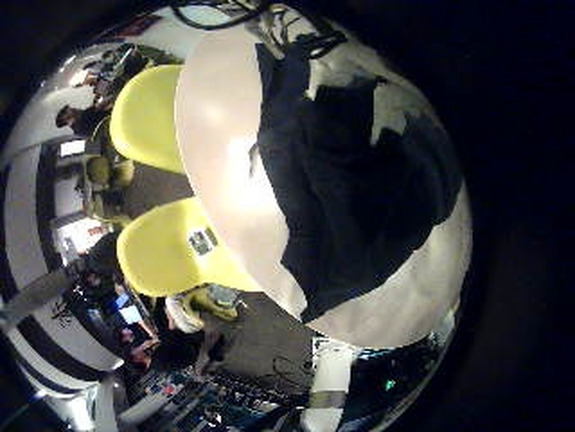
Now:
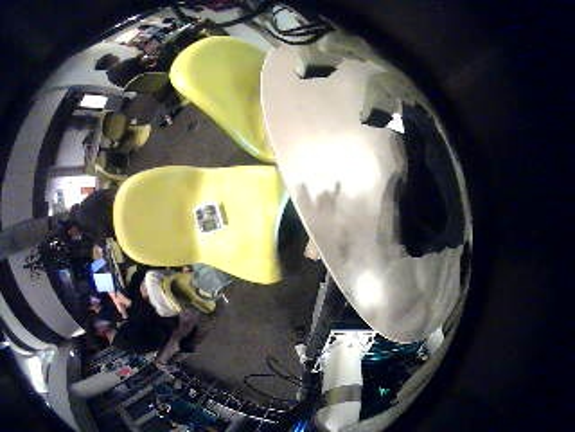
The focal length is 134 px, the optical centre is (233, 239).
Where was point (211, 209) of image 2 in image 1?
[199, 235]
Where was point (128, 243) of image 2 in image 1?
[138, 282]
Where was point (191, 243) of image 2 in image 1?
[191, 269]
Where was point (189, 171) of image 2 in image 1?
[173, 208]
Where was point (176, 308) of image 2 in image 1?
[200, 323]
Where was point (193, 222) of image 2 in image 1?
[188, 250]
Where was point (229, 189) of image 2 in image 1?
[209, 214]
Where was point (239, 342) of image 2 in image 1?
[268, 341]
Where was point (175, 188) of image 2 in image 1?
[163, 226]
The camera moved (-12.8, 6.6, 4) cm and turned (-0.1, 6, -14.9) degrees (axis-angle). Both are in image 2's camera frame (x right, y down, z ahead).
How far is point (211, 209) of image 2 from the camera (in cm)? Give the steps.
In image 1: (199, 235)
Lens distortion: small
Corrected for the turn = (199, 235) rotated by (0.1, -6, 14.9) degrees = (186, 224)
Parallax in x = 186 − 211 = -25 px
Pixels from centre = 186 − 233 = -47 px
Depth = (focal length × move right − pixels from centre × move ahead) / parallax = (134 × (-12.8) − (-47) × 4) / (-25) = (-1715.2 − (-188)) / (-25) = -1527.2 / (-25) = 61.1 cm
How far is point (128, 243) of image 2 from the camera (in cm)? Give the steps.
In image 1: (138, 282)
Lens distortion: too large to triangulate
Depth ≈ 45.6 cm
